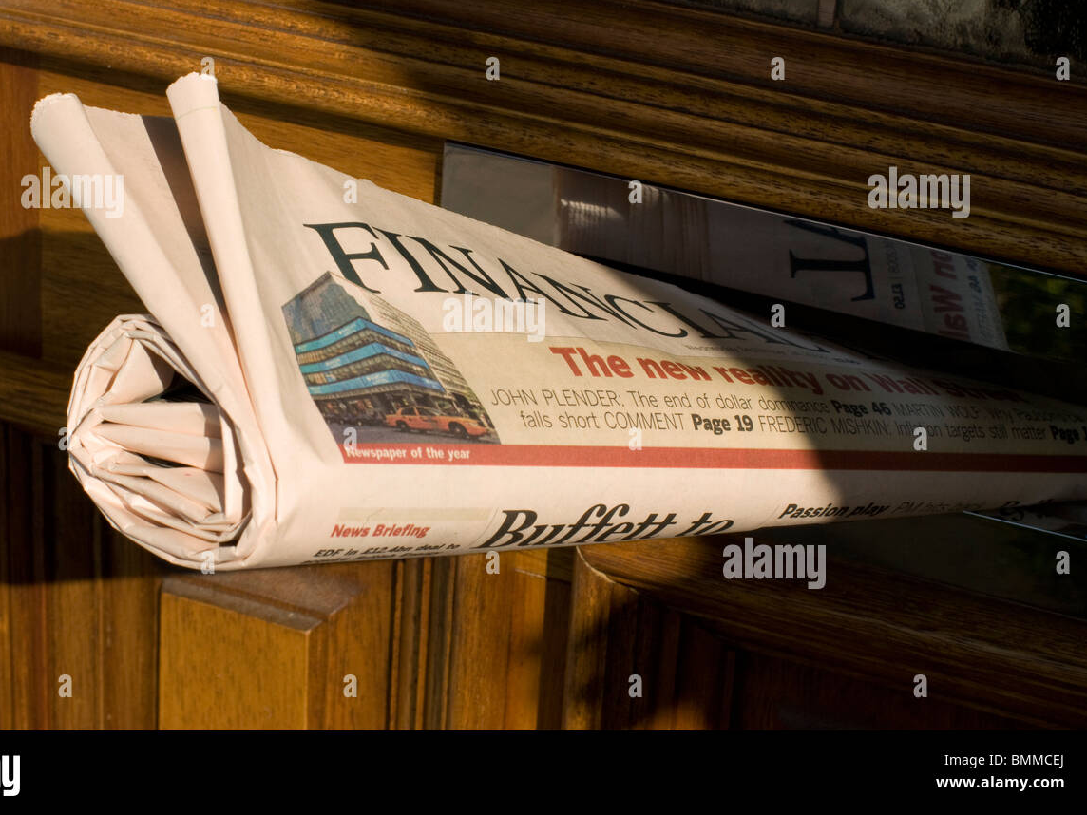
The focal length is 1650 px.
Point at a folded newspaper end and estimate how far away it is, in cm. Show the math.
Pixel: (153, 448)
Edges: (104, 330), (208, 564)
Size in the image = √((208 − 104)² + (564 − 330)²) = 256 px
Actual size ≈ 7.5 cm
Distance from the camera = focal length × actual size ÷ size in the image = 1650 × 7.5 ÷ 256 = 48.3 cm
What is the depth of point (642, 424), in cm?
53.4
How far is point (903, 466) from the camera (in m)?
0.584
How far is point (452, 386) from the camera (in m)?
0.507
